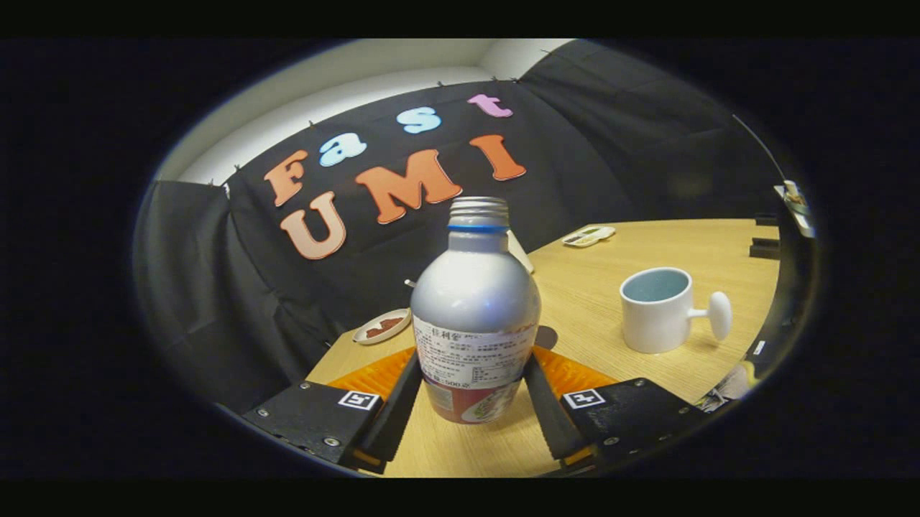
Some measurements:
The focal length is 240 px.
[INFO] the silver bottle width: 2.2 in
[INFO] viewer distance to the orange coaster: 4.0 in
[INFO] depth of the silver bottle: 3.5 in
